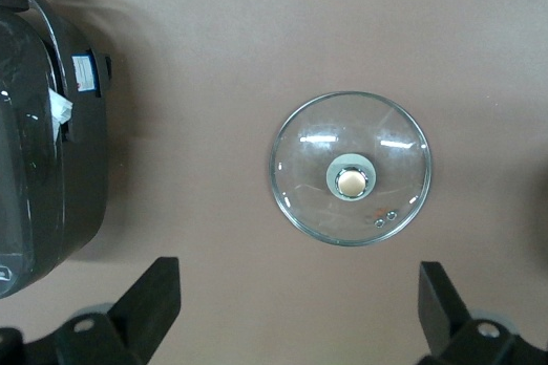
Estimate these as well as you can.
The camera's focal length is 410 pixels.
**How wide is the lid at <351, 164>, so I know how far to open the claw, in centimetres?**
24

